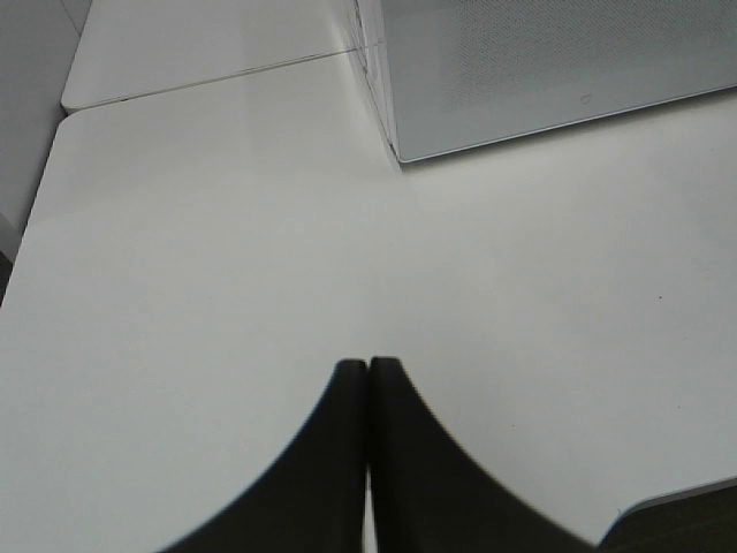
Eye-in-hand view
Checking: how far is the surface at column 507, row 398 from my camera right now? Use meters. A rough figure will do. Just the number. 0.38
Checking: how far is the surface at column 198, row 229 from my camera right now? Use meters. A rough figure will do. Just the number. 0.54
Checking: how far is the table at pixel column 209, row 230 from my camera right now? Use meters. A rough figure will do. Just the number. 0.53
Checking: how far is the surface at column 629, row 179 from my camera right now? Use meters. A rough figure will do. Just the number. 0.49
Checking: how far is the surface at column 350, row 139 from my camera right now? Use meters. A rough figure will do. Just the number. 0.59
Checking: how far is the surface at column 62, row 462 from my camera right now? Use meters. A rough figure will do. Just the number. 0.40
